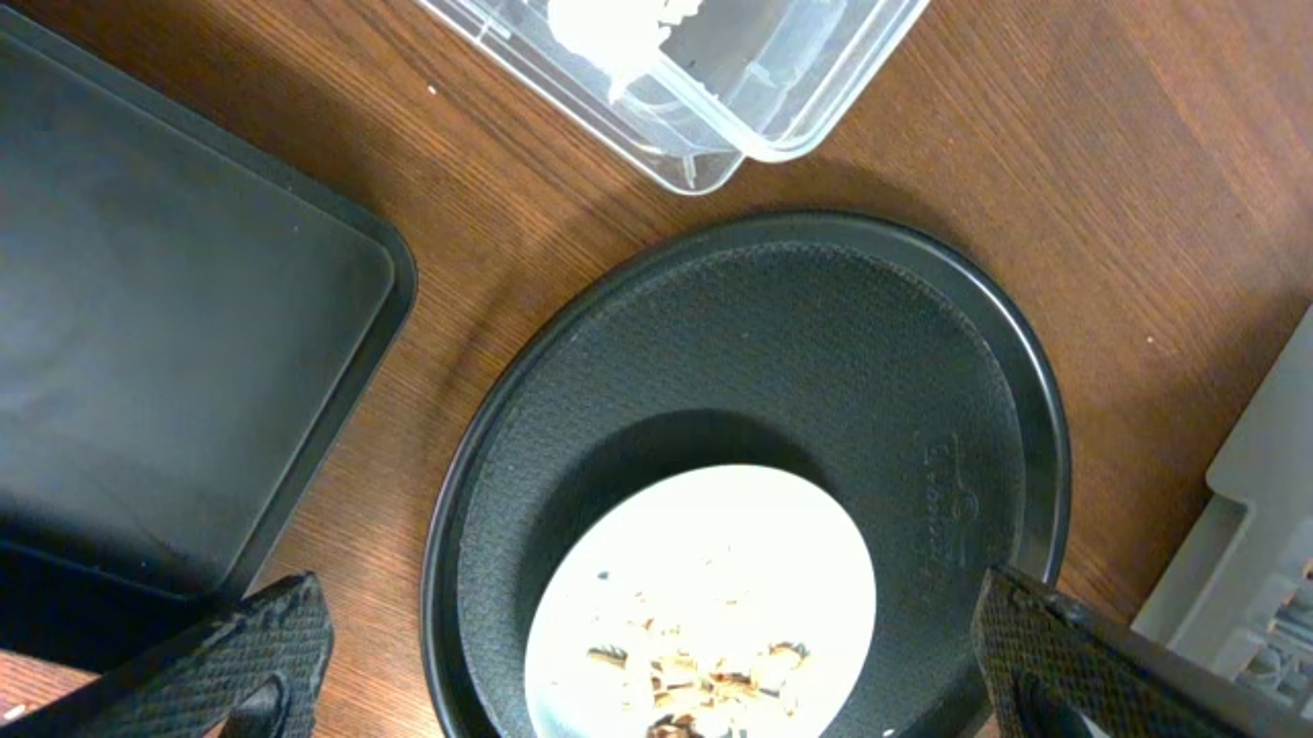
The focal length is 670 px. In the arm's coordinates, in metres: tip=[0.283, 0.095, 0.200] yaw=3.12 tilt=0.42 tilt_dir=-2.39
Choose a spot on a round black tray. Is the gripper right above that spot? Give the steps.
Round black tray: pixel (805, 347)
Where the gripper would land: (510, 372)
Error right in the picture ≈ 0.148 m
Error up in the picture ≈ 0.006 m
Picture right, in the arm's axes = (cos(yaw), sin(yaw)) = (cos(3.12), sin(3.12)) = (-1.000, 0.022)
Picture up, in the arm's axes = (-sin(yaw), cos(yaw)) = (-0.022, -1.000)
Move = error right · picture right + error up · picture up = 0.148 · (-1.000, 0.022) + 0.006 · (-0.022, -1.000) = (-0.148, -0.003) m
Target = tip + move = (0.283, 0.095) + (-0.148, -0.003) = (0.135, 0.092) m
Length of the move = √((-0.148)² + (-0.003)²) = 0.148 m
Lined up (within 0.02 m)? 0.148 ≥ 0.02, so no
